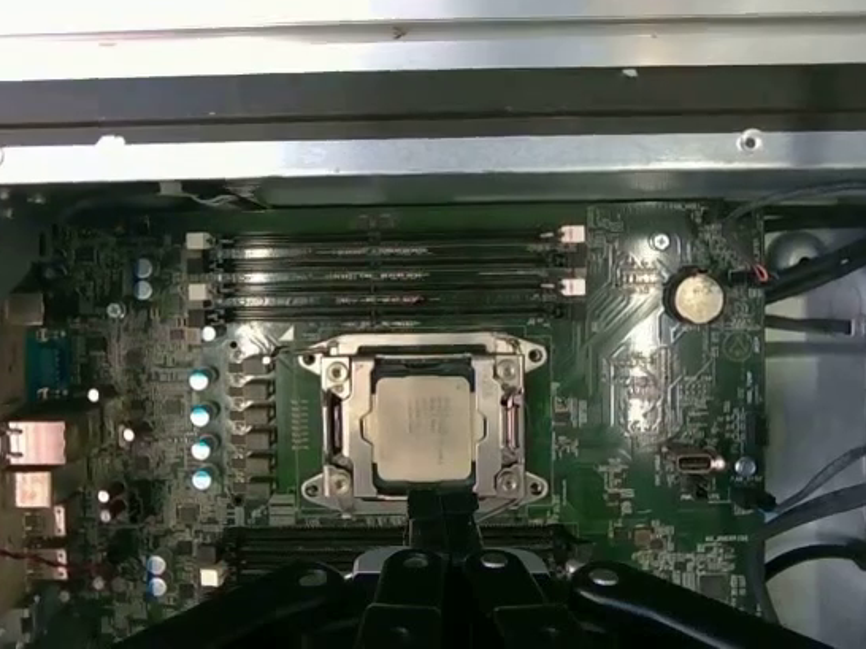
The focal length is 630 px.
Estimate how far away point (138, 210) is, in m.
0.260
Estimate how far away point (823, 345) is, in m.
0.274
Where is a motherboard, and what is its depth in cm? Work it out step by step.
Pixel: (249, 380)
Edge pixels: (4, 435), (762, 390)
Size in the image = sqrt((762 - 4)^2 + (435 - 390)^2) = 759 px
Physical size ≈ 30.4 cm
Distance from the camera = focal length * physical size / size in the image = 630 * 30.4 / 759 = 25.2 cm
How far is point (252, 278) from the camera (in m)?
0.262
